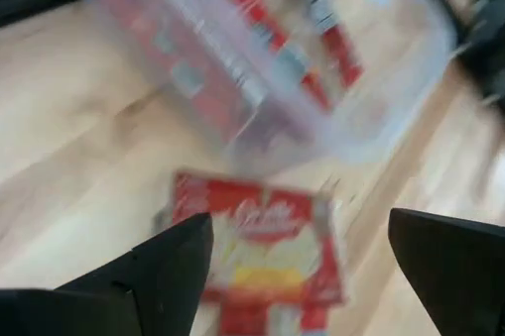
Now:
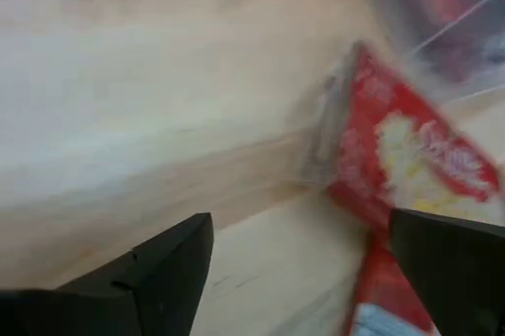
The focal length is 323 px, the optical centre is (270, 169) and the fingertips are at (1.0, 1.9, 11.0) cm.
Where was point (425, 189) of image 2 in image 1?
[242, 258]
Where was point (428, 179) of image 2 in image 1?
[244, 248]
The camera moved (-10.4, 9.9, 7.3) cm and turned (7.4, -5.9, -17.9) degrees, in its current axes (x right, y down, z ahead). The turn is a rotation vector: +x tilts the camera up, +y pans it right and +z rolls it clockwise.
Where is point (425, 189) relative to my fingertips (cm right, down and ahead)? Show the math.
Match in image 1: (242, 258)
Lens distortion: small
Corrected for the turn = (242, 258) rotated by (-7.4, 5.9, 17.9) degrees = (241, 295)
Shift in x = 241 - 425 = -184 px
Pixels from centre = 241 - 270 = -29 px
Depth = (focal length × move right - pixels from centre × move ahead) / shift = (323 × (-10.4) - (-29) × 7.3) / (-184) = (-3359.2 - (-211.7)) / (-184) = -3147.5 / (-184) = 17.1 cm
Right of the camera = (x - centre x) × depth / focal length = (425 - 270) × 17.1 / 323 = 8.2 cm
Down from the camera = (y - centre y) × depth / focal length = (189 - 169) × 17.1 / 323 = 1.1 cm
From the fingertips = (right, down, depth) - fingertips = (8.2, 1.1, 17.1) - (1.0, 1.9, 11.0) = (7.2, -0.8, 6.1) cm
Between the fingers? no
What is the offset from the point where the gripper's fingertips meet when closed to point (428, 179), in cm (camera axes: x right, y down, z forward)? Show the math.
Match in image 1: (244, 248)
Lens distortion: small
Corrected for the turn = (244, 248) rotated by (-7.4, 5.9, 17.9) degrees = (246, 285)
Shift in x = 246 - 428 = -182 px
Pixels from centre = 246 - 270 = -24 px
Depth = (focal length × move right - pixels from centre × move ahead) / shift = (323 × (-10.4) - (-24) × 7.3) / (-182) = (-3359.2 - (-175.2)) / (-182) = -3184 / (-182) = 17.5 cm
Right of the camera = (x - centre x) × depth / focal length = (428 - 270) × 17.5 / 323 = 8.6 cm
Down from the camera = (y - centre y) × depth / focal length = (179 - 169) × 17.5 / 323 = 0.5 cm
From the fingertips = (right, down, depth) - fingertips = (8.6, 0.5, 17.5) - (1.0, 1.9, 11.0) = (7.6, -1.4, 6.5) cm
Between the fingers? no
